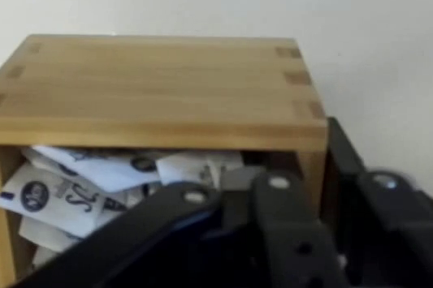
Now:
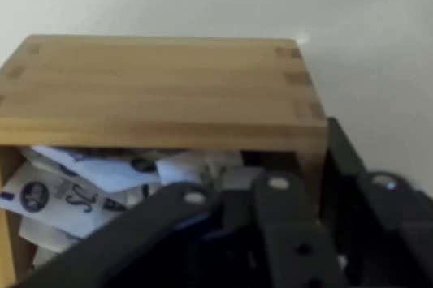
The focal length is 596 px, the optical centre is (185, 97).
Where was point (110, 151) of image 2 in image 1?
moved
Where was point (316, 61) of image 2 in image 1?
hidden
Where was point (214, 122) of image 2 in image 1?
moved
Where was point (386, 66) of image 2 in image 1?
hidden
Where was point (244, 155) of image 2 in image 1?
moved
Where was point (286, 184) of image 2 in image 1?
on the gripper
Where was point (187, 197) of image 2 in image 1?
on the gripper
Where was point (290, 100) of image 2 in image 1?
moved
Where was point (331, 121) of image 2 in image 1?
on the gripper
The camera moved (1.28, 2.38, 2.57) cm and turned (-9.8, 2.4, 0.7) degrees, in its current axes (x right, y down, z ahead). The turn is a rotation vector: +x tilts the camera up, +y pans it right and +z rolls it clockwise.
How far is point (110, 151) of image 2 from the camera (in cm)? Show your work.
Match in image 1: it moved, so can't triangulate
Estimated depth ≈ 15.7 cm
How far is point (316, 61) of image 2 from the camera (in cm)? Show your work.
Match in image 1: hidden, so can't triangulate
Estimated depth ≈ 27.5 cm
